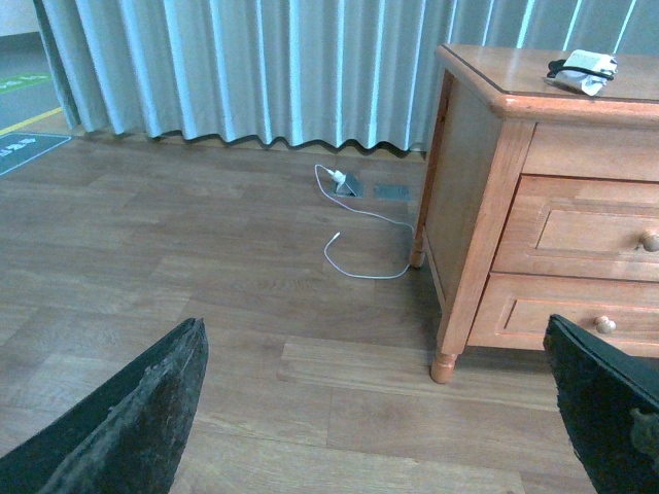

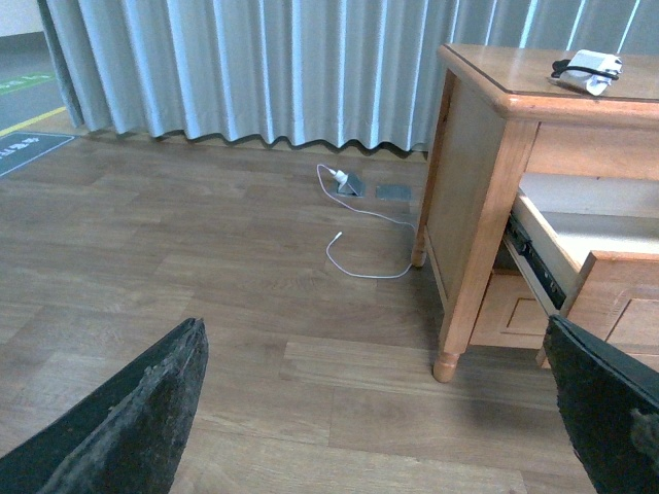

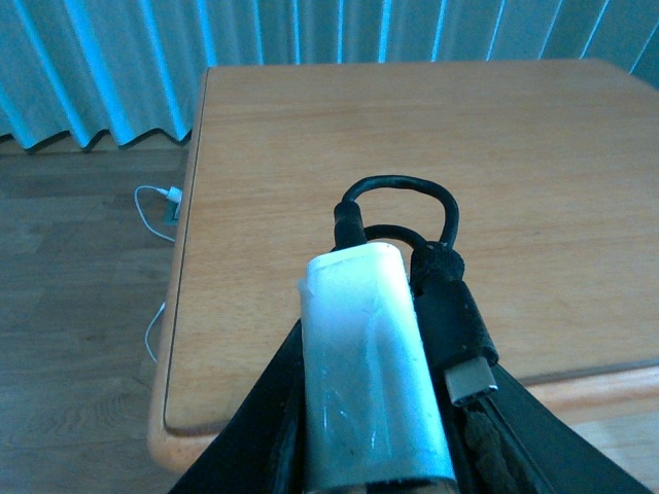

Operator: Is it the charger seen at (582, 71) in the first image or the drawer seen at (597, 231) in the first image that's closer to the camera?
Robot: the charger
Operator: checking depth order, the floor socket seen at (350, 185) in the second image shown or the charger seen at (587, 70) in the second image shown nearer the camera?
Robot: the charger
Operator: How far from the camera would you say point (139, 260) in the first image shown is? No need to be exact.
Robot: 1.0 meters
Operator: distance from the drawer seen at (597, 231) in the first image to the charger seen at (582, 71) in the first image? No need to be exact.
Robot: 0.2 meters
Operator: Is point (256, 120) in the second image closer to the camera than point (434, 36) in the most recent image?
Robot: no
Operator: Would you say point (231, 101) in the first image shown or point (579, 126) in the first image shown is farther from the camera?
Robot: point (231, 101) in the first image shown
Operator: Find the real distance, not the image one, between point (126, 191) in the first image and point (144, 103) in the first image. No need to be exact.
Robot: 0.5 meters
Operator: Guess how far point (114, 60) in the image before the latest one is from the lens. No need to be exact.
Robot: 1.5 meters
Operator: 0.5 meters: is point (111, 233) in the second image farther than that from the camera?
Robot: yes
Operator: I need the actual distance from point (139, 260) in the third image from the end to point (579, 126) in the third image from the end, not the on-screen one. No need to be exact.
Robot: 1.0 meters
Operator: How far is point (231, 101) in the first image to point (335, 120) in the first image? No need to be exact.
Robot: 0.4 meters
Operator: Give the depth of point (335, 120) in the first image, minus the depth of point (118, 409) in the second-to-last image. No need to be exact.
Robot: 1.5 meters
